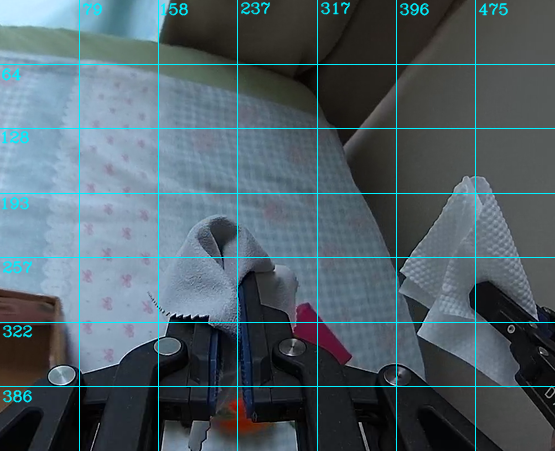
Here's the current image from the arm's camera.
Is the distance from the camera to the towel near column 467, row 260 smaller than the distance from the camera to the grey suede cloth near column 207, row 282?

No.

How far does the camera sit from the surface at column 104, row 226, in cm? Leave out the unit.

38.5

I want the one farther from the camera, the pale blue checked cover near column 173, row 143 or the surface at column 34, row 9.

surface at column 34, row 9

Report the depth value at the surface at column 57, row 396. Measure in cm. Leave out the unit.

5.6

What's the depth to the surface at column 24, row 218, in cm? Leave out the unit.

33.3

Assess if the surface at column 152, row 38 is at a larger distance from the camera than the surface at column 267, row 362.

Yes.

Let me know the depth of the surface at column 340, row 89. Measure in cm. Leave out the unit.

80.7

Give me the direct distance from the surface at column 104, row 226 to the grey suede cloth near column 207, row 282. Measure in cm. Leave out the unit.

34.2

